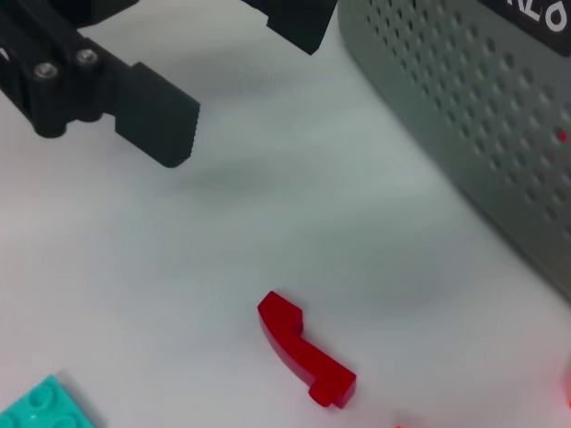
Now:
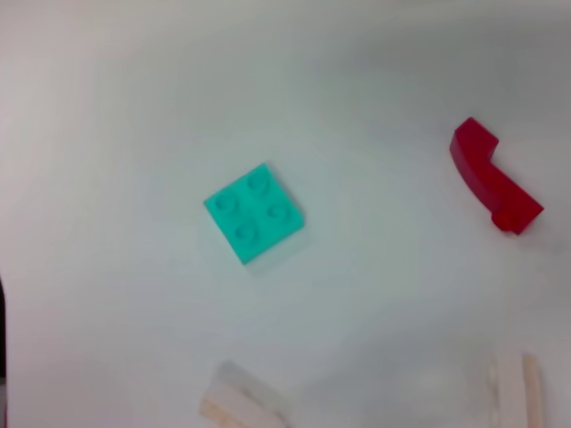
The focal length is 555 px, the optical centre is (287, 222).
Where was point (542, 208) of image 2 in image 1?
[355, 376]
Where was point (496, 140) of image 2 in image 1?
[301, 311]
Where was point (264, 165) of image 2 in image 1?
[51, 377]
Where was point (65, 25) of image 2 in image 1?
out of view
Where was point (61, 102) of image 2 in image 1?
out of view
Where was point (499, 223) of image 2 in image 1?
[317, 398]
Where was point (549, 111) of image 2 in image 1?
[351, 273]
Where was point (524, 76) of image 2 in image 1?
[323, 243]
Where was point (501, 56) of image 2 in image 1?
[300, 227]
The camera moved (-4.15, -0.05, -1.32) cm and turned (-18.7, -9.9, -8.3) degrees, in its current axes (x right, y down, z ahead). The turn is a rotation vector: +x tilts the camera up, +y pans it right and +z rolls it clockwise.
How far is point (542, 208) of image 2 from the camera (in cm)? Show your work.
Match in image 1: (355, 376)
Lens distortion: small
With the camera's turn undone = (355, 376) rotated by (18.7, 9.9, 8.3) degrees = (441, 208)
Disparity in x = 441 − 542 = -101 px
Pixels from centre = 441 − 287 = 154 px
Depth = (focal length × move right − pixels from centre × move ahead) ÷ disparity = (555 × (-4.15) − 154 × (-1.32)) ÷ (-101) = (-2303.25 − (-203.28)) ÷ (-101) = -2099.97 ÷ (-101) = 20.8 cm
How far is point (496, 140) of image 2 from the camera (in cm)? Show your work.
Match in image 1: (301, 311)
Lens distortion: small
With the camera's turn undone = (301, 311) rotated by (18.7, 9.9, 8.3) degrees = (399, 137)
Disparity in x = 399 − 496 = -97 px
Pixels from centre = 399 − 287 = 112 px
Depth = (focal length × move right − pixels from centre × move ahead) ÷ disparity = (555 × (-4.15) − 112 × (-1.32)) ÷ (-97) = (-2303.25 − (-147.84)) ÷ (-97) = -2155.41 ÷ (-97) = 22.2 cm
